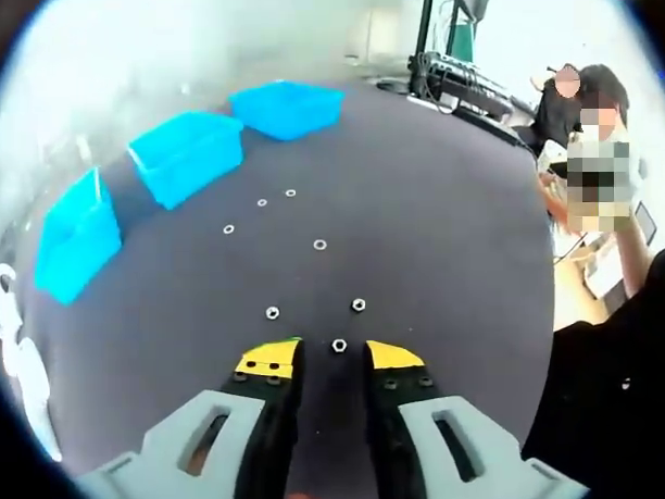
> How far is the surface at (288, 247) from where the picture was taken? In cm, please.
17.3 centimeters
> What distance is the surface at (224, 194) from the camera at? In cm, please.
21.0 centimeters
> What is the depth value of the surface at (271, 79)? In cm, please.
50.2 centimeters
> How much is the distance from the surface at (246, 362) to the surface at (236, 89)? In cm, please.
61.4 centimeters
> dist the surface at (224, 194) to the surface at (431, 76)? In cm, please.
64.3 centimeters
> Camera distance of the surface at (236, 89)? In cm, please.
44.5 centimeters
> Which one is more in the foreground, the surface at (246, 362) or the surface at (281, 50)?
The surface at (246, 362)
